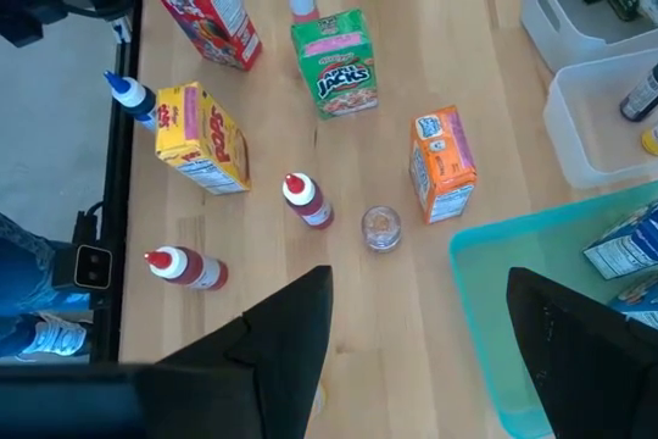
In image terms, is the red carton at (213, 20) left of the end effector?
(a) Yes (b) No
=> (a)
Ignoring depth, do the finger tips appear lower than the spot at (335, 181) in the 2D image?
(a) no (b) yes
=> (b)
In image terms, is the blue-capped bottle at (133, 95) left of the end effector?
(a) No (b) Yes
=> (b)
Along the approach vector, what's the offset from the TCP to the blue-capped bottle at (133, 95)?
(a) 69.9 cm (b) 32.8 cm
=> (b)
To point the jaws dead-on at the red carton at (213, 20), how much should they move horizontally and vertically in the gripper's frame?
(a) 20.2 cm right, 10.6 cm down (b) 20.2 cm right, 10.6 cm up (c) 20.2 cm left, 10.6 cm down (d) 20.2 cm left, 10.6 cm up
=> (d)
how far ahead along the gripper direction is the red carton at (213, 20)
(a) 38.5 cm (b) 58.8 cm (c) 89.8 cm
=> (a)
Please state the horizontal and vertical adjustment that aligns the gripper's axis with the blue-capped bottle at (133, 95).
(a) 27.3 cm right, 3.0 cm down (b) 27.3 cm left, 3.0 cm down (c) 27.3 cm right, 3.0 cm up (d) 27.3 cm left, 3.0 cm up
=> (d)
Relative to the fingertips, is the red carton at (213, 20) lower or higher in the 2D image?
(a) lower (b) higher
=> (b)
